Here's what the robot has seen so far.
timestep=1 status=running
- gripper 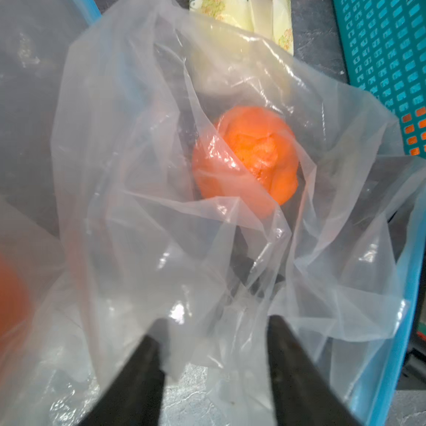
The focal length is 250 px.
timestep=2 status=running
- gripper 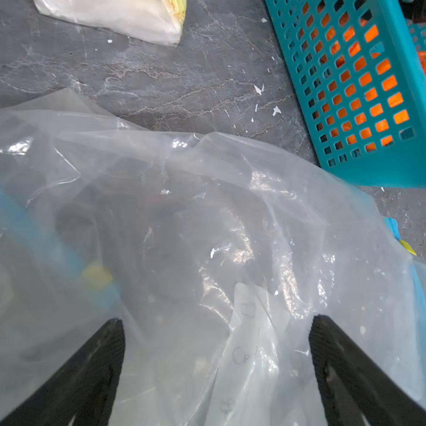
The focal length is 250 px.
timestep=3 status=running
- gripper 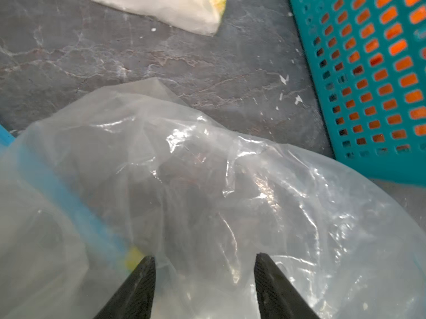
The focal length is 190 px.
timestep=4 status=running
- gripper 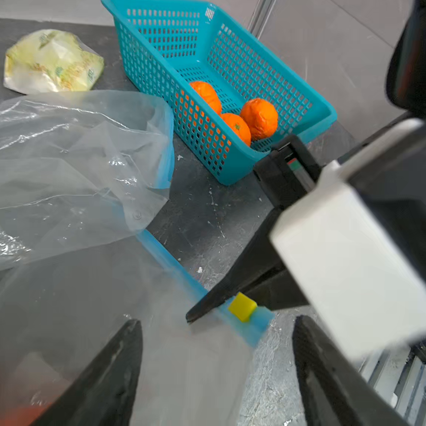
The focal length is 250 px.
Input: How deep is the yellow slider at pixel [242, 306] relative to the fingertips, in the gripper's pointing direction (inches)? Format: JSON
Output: {"result_in": 0.7}
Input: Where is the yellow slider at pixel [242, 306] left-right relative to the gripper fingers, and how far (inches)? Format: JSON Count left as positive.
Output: {"left_in": -0.4}
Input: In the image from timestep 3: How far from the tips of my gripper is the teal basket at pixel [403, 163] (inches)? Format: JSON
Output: {"result_in": 6.4}
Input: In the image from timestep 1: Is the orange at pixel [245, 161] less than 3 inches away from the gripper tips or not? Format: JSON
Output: {"result": false}
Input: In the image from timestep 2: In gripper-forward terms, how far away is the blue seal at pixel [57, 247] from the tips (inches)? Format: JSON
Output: {"result_in": 1.8}
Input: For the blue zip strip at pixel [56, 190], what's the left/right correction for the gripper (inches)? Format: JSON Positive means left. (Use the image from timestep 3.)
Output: {"left_in": 3.2}
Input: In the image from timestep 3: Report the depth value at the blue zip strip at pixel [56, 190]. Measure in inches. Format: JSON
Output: {"result_in": 4.0}
